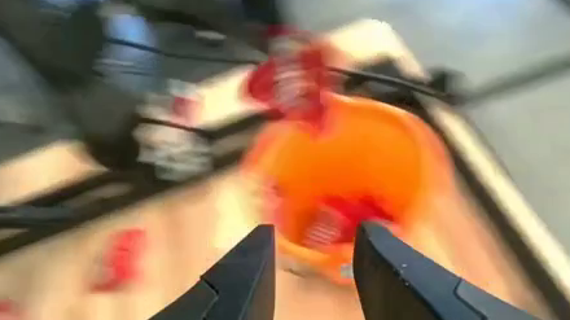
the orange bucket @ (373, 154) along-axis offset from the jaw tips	12.3 in.
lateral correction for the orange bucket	Right: 3.0 in.
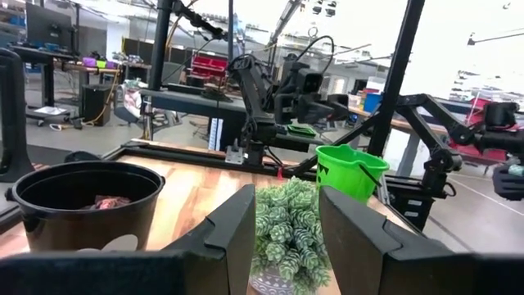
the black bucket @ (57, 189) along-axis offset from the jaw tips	7.8 in.
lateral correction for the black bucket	Left: 10.7 in.
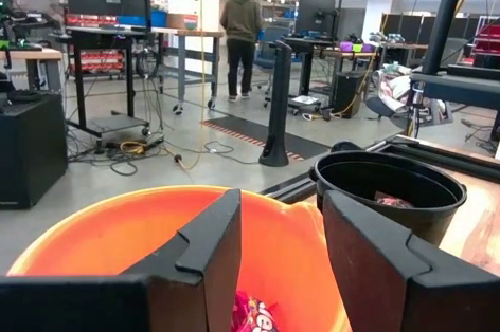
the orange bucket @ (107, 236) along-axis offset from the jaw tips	3.4 in.
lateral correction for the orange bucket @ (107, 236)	Left: 4.0 in.
